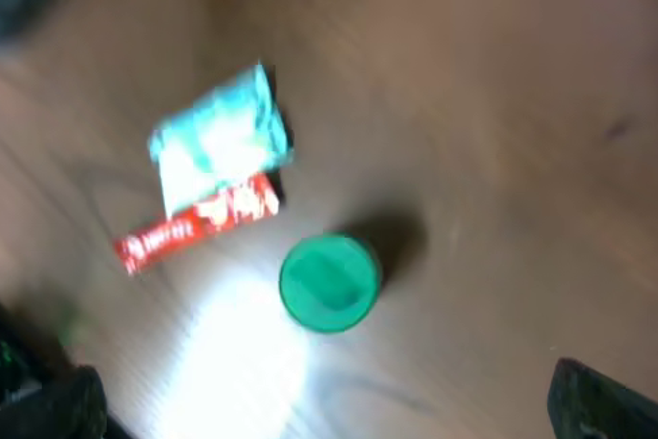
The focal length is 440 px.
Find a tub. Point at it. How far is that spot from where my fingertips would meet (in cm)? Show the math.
Where the fingertips would meet: pixel (317, 402), depth ≈ 9.5 cm
Tub: pixel (329, 282), depth ≈ 28.5 cm
Forward = object depth - fingertip depth = 28.5 - 9.5 = 19.0 cm
Right of the fingertips ≈ 0.7 cm
Down from the fingertips ≈ -0.8 cm
Distance = √(forward² + right² + down²) = √(19.0² + 0.7² + (-0.8)²) = 19.0 cm
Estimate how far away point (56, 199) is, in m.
0.424
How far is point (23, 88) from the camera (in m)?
0.431
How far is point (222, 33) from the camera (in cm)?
39.1
